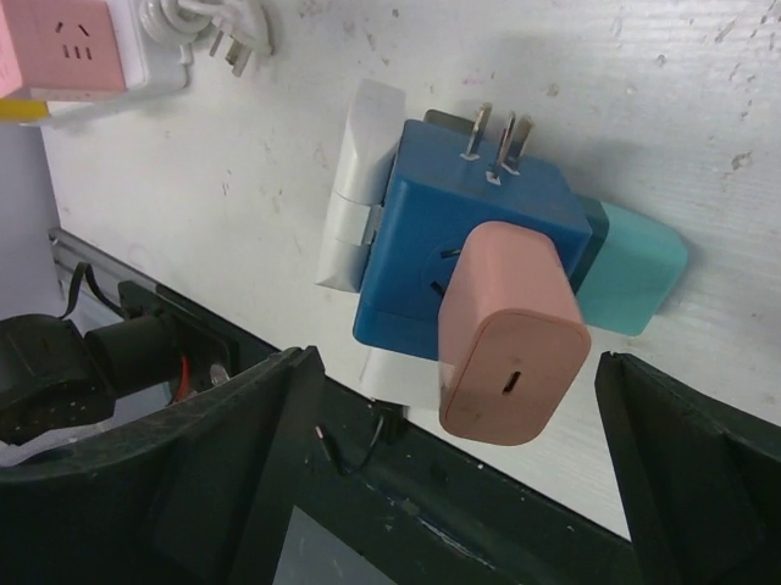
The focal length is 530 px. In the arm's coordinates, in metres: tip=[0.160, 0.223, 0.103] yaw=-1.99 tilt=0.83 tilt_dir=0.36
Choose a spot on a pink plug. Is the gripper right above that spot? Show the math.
Pink plug: at (46, 37)
Going straight down, the gripper lands at: (457, 356)
Offset right in the image ≈ -0.348 m
Offset up in the image ≈ 0.113 m
Image right, in the arm's axes = (cos(yaw), sin(yaw)) = (cos(-1.99), sin(-1.99)) = (-0.407, -0.913)
Image up, in the arm's axes = (-sin(yaw), cos(yaw)) = (0.913, -0.407)
Move = offset right * image right + offset up * image up = -0.348 * (-0.407, -0.913) + 0.113 * (0.913, -0.407) = (0.245, 0.272) m
New position = tip + move = (0.160, 0.223) + (0.245, 0.272) = (0.405, 0.495) m
Distance to move = sqrt(0.245^2 + 0.272^2) = 0.366 m
Lined up (within 0.02 m)? 0.366 >= 0.02, so no
